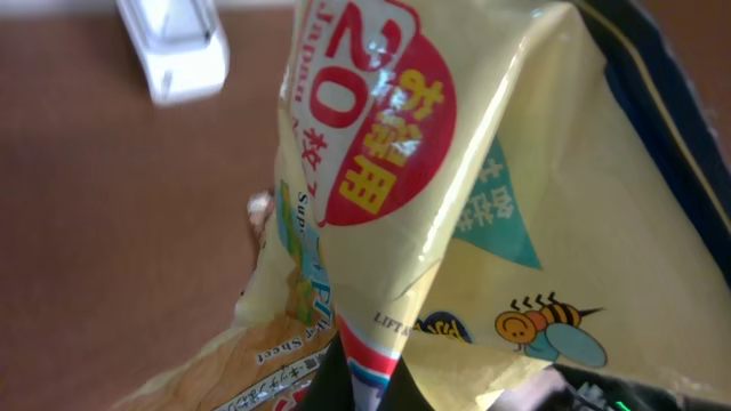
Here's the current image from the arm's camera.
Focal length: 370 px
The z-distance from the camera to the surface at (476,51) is 70 millimetres.
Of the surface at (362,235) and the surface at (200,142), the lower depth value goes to the surface at (362,235).
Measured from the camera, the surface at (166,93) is 433 millimetres away.
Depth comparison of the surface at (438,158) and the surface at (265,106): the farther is the surface at (265,106).
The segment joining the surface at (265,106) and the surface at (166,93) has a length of 127 millimetres.
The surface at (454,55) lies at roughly 71 millimetres from the camera.
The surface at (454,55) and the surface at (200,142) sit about 455 millimetres from each other.
